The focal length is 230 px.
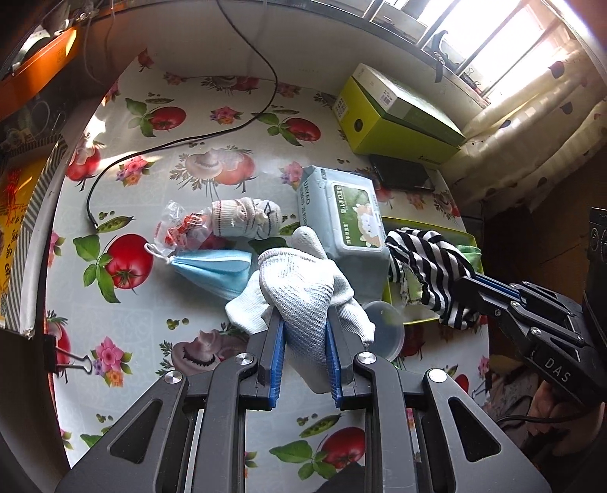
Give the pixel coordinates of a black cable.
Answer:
[182, 140]

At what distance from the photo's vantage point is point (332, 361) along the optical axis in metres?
0.082

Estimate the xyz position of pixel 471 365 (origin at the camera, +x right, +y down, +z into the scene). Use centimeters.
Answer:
(33.7, 21.9, 33.3)

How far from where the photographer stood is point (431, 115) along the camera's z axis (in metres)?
0.321

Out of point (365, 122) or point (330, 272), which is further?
point (365, 122)

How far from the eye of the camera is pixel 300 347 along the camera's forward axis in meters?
0.107

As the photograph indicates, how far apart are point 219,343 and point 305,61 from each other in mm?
522

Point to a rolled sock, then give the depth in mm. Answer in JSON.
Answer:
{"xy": [247, 219], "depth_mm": 245}

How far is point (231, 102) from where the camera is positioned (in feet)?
1.171

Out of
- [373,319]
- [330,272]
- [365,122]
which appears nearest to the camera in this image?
[330,272]

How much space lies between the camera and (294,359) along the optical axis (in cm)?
11.5

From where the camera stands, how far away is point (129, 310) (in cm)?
20.3

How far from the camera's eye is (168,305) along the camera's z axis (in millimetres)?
222

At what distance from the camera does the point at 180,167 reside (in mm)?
280

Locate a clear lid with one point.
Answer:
(384, 329)

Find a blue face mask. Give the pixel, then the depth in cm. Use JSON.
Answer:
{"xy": [216, 269], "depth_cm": 23.0}

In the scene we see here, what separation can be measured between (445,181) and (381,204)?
1.007 feet

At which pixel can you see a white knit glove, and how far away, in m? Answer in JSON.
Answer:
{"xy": [299, 280], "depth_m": 0.116}

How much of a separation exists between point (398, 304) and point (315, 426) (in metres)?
0.202

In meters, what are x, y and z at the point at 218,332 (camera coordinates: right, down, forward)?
(-0.091, 0.085, 0.231)

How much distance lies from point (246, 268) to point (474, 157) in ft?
1.923

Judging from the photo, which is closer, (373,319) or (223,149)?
(373,319)
